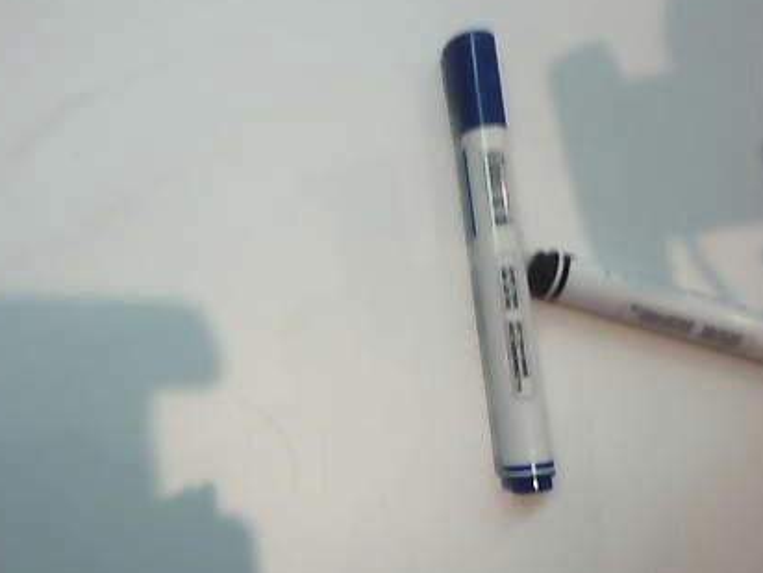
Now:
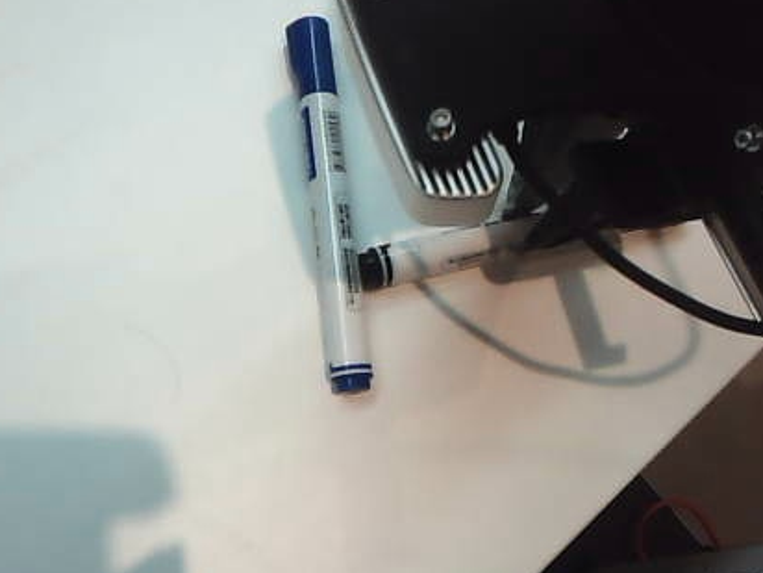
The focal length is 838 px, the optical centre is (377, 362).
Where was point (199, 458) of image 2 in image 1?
[314, 566]
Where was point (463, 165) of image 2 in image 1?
moved
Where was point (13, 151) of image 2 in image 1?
[118, 177]
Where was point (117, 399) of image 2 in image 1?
[224, 489]
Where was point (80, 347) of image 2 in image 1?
[185, 424]
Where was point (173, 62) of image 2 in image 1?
[311, 71]
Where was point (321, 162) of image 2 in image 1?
[483, 215]
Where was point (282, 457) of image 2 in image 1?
[411, 569]
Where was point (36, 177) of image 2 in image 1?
[142, 210]
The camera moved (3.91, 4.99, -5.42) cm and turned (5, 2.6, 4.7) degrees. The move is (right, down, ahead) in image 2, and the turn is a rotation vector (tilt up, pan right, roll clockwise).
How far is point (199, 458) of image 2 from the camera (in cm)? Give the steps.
Same point in image 1: (314, 566)
Lens distortion: small
Corrected for the turn = (314, 566) rotated by (-5, -2.6, -4.7) degrees = (294, 653)
Shift in y = 653 - 458 = 195 px
Pixels from centre = 653 - 362 = 291 px
Depth = (focal length * move down - pixels from centre * move ahead) / shift = (838 * 4.99 - 291 * (-5.42)) / 195 = (4181.62 - (-1577.22)) / 195 = 5758.84 / 195 = 29.5 cm
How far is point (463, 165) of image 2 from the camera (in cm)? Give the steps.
Same point in image 1: it moved, so can't triangulate
Depth by eye ~ 20.5 cm
